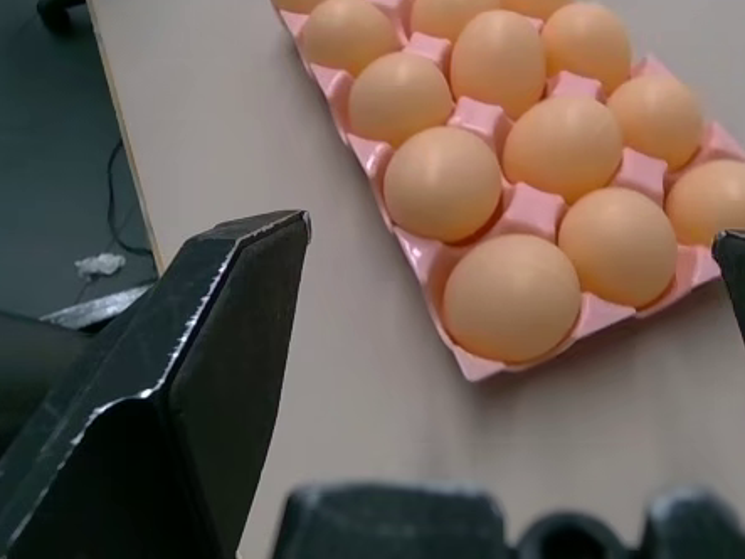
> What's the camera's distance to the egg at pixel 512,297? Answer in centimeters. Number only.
19.9
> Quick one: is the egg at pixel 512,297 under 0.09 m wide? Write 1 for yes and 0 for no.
1
